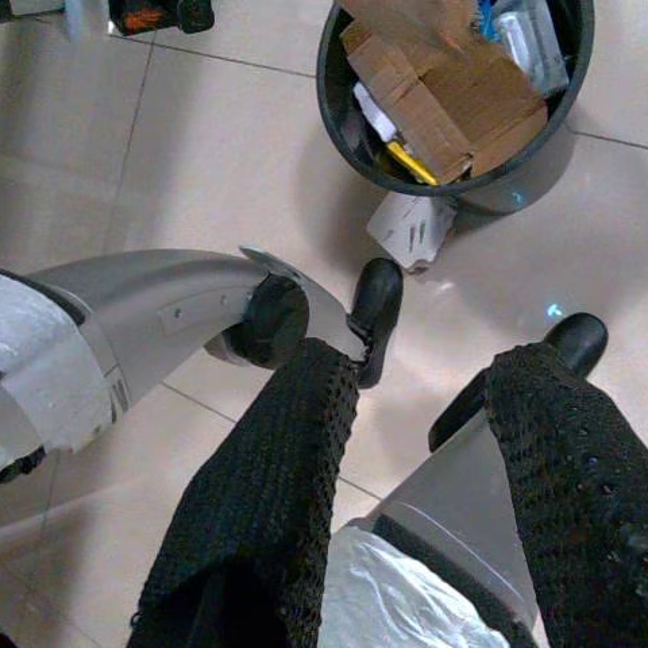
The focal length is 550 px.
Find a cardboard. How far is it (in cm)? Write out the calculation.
Position in the image: (467, 108)
Opposite edges: (392, 119), (493, 45)
Size in the image = sqrt((493 - 392)^2 + (119 - 45)^2) = 125 px
Real size: about 11.8 cm
Distance = focal length * real size / size in the image = 550 * 11.8 / 125 = 51.9 cm
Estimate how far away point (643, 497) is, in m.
0.062
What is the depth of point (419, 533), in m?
0.203
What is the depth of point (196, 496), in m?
0.065
